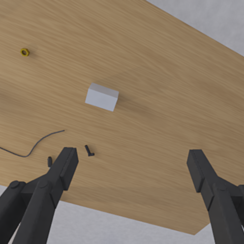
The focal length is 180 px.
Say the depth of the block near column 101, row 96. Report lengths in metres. The depth is 0.351 metres.
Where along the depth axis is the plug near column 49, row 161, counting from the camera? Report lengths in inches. 19.0 inches or so.
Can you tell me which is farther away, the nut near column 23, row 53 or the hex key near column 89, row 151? The more distant is the hex key.
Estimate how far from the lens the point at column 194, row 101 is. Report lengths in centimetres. It's 37.8 centimetres away.
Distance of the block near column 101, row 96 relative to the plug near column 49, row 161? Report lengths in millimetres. About 249 millimetres, straight-line.
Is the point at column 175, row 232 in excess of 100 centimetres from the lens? Yes
